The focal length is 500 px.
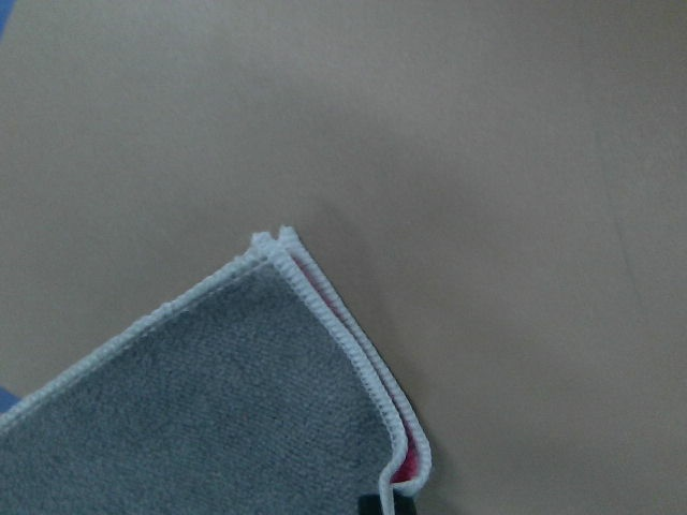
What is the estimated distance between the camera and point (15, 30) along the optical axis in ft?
0.58

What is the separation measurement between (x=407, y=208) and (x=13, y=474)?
0.564 feet

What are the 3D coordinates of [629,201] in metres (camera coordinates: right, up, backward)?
(0.092, 0.018, -0.159)

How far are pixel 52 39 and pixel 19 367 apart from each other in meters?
0.12

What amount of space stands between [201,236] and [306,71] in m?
0.07

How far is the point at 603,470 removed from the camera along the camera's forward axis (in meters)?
0.17

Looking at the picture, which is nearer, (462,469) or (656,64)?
(656,64)

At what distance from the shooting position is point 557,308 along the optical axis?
165 mm

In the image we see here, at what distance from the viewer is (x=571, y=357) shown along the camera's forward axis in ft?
0.55

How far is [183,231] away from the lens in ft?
0.59

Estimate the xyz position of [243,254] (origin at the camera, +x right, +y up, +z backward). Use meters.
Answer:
(-0.035, 0.000, -0.172)

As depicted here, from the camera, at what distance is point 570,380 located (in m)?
0.17

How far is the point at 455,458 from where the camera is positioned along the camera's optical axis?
6.91 inches

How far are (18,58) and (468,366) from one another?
0.20 metres

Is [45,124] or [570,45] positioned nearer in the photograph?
[570,45]

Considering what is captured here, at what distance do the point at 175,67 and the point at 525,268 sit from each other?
0.454 ft

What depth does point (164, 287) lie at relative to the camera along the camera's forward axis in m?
0.18

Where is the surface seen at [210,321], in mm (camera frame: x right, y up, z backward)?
(-46, -23, -170)

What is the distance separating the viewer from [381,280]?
172mm

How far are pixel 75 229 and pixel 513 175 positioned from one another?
15.7 cm

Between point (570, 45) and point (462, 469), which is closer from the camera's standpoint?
point (570, 45)
